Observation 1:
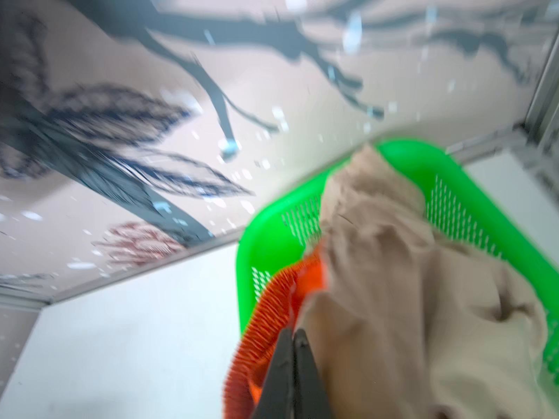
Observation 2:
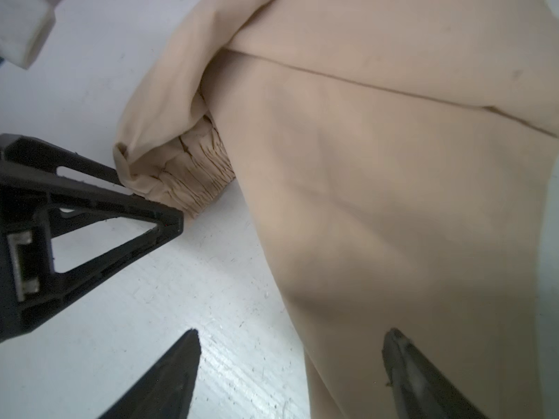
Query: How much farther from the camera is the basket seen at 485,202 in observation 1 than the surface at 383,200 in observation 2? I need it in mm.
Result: 30 mm.
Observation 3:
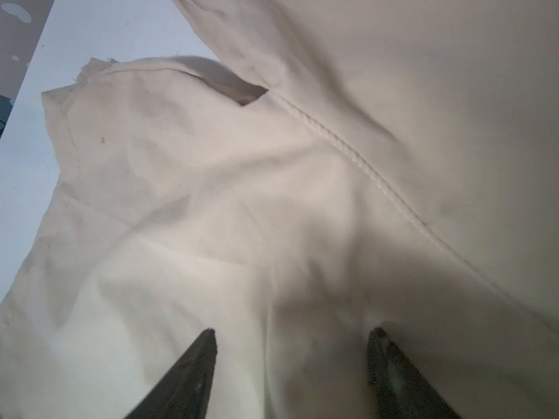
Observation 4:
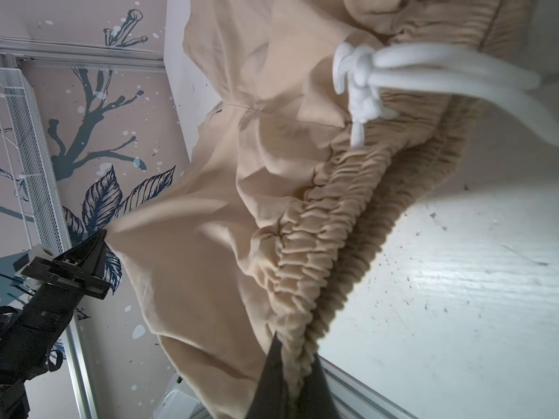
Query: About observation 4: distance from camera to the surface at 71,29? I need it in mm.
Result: Approximately 625 mm.
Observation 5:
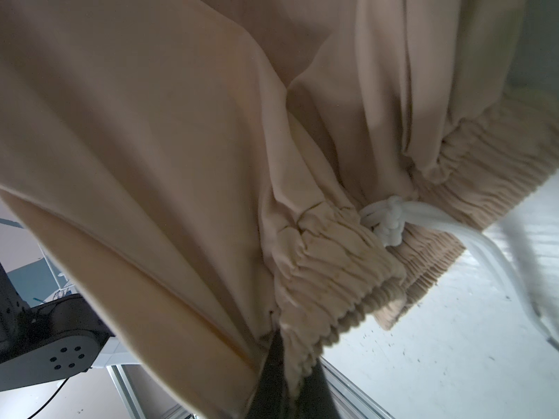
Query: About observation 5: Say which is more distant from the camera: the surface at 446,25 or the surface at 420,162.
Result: The surface at 420,162.
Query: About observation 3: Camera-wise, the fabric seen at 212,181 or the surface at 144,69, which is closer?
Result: The fabric seen at 212,181.
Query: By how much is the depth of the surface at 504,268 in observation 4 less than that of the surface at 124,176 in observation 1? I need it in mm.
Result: 270 mm.
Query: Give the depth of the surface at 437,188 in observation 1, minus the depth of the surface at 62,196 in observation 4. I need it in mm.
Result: -414 mm.
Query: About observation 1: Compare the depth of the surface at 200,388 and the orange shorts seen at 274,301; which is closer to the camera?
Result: The orange shorts seen at 274,301.
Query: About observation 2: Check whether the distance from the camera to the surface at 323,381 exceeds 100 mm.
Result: Yes.
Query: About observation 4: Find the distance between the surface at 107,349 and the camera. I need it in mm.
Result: Approximately 659 mm.
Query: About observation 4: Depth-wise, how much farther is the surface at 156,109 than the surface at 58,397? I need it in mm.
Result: Approximately 172 mm.
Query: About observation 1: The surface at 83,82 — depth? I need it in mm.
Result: Approximately 274 mm.
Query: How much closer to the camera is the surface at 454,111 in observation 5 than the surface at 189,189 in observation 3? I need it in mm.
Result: 61 mm.
